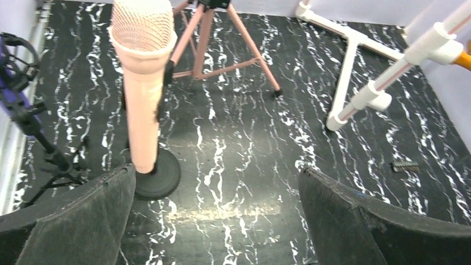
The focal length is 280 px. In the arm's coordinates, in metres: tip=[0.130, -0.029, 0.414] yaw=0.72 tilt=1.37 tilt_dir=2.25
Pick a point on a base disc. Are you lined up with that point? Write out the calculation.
Base disc: at (156, 185)
Where the gripper would land if it went straight down: (171, 248)
Error right in the image ≈ -0.038 m
Error up in the image ≈ 0.112 m
Image right, in the arm's axes = (cos(yaw), sin(yaw)) = (cos(0.72), sin(0.72)) = (0.752, 0.659)
Image up, in the arm's axes = (-sin(yaw), cos(yaw)) = (-0.659, 0.752)
Move = error right · image right + error up · image up = -0.038 · (0.752, 0.659) + 0.112 · (-0.659, 0.752) = (-0.102, 0.059) m
New position = tip + move = (0.130, -0.029) + (-0.102, 0.059) = (0.028, 0.030) m
Distance to move = √((-0.102)² + 0.059²) = 0.118 m
Lined up (within 0.02 m)? 0.118 ≥ 0.02, so no
